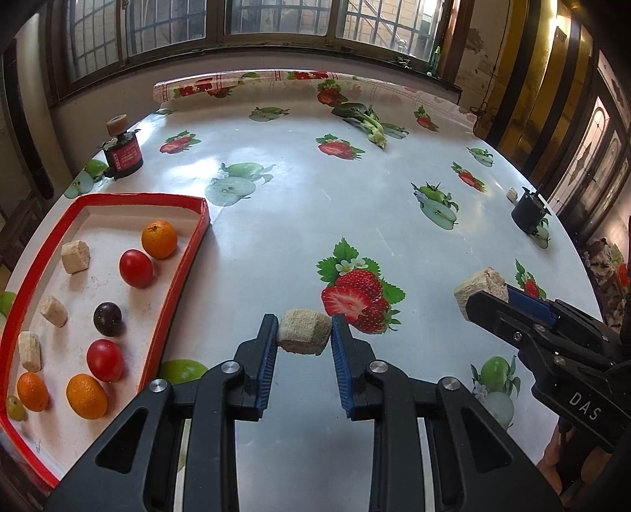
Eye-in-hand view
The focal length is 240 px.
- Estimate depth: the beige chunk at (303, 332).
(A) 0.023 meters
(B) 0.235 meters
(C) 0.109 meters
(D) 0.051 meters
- C
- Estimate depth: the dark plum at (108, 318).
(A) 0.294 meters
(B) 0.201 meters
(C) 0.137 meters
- C
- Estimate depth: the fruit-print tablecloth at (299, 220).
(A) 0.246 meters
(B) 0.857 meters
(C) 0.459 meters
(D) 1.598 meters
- A
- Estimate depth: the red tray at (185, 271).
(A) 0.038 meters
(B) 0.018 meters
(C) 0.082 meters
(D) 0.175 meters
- D
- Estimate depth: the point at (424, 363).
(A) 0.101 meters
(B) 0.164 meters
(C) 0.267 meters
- B
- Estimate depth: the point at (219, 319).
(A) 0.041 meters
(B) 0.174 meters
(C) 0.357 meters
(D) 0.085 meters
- B
